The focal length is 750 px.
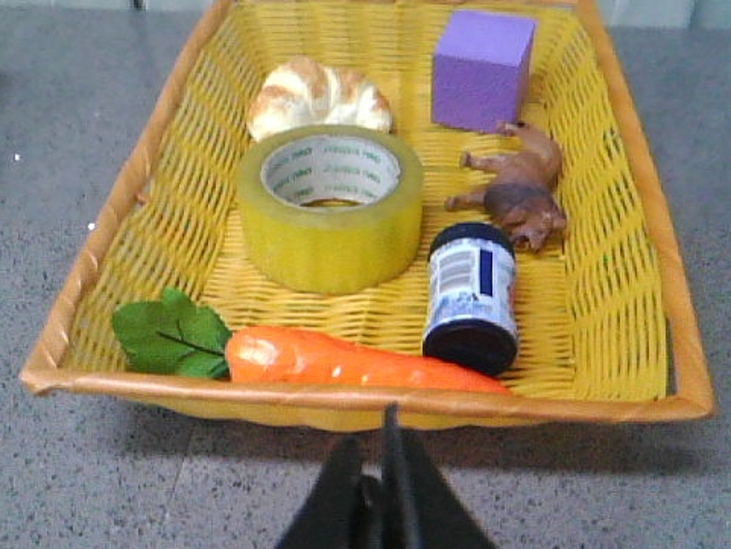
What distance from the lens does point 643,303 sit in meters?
0.365

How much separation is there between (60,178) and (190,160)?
114 millimetres

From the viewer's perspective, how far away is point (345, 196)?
49.4 centimetres

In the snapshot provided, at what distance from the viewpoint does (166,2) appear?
0.737m

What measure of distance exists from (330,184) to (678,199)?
0.767 feet

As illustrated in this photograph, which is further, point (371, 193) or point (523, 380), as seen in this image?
point (371, 193)

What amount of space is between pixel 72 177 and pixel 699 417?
42.9 cm

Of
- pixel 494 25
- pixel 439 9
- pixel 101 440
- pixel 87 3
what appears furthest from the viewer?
pixel 87 3

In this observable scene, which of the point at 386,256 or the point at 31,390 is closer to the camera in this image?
the point at 31,390

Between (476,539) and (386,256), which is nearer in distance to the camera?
(476,539)

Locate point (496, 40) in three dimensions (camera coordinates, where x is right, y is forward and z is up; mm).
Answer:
(89, 516, 160)

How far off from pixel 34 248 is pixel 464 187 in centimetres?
28.1

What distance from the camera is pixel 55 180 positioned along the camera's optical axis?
528 mm

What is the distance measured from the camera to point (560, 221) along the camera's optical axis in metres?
0.443

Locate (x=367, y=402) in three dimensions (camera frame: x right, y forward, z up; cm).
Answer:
(0.1, 30.4, -5.2)

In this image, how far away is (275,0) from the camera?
57.1 centimetres

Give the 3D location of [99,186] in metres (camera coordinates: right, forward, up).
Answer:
(-0.185, 0.523, 0.061)

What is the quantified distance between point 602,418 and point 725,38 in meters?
0.522

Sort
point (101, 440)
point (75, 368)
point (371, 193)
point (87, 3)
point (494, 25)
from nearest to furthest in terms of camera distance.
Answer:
1. point (75, 368)
2. point (101, 440)
3. point (371, 193)
4. point (494, 25)
5. point (87, 3)

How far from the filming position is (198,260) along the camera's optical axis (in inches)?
17.49

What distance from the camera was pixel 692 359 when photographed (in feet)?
1.061

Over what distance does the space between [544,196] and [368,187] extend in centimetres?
11.1

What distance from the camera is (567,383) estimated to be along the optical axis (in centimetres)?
38.1
